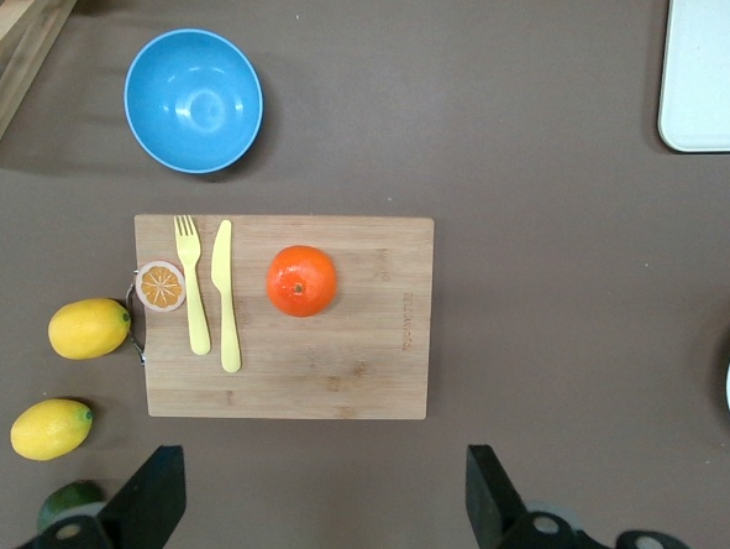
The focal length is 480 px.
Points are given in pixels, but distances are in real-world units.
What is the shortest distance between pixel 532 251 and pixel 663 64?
24.0 cm

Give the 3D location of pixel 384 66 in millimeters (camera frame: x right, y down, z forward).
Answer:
(21, -222, 510)

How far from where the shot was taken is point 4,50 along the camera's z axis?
0.46m

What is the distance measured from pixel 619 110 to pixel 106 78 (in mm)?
556

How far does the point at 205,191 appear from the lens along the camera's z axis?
52.7 cm

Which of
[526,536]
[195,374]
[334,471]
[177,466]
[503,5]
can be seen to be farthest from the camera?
[334,471]

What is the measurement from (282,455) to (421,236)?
1.033 ft

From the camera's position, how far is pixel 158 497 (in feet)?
0.42

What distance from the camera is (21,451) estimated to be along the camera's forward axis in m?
0.52

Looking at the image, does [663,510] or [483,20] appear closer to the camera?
[483,20]

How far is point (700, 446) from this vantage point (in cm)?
59.7

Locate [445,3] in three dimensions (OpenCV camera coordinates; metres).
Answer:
(0.084, -0.284, 0.500)

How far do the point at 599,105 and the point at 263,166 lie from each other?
37.3 centimetres

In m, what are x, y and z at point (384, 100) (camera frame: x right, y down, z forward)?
(0.021, -0.187, 0.516)

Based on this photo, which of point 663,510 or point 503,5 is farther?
point 663,510

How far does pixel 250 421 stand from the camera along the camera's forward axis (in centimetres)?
57.4

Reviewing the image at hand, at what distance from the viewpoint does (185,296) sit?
52.9 cm

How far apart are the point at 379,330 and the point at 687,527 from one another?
1.571 feet

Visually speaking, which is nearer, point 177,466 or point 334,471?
point 177,466

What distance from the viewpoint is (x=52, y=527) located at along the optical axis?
0.10 metres

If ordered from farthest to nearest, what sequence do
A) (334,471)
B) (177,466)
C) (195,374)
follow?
1. (334,471)
2. (195,374)
3. (177,466)

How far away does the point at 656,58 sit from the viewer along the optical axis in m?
0.52

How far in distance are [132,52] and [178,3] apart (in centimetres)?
7.1
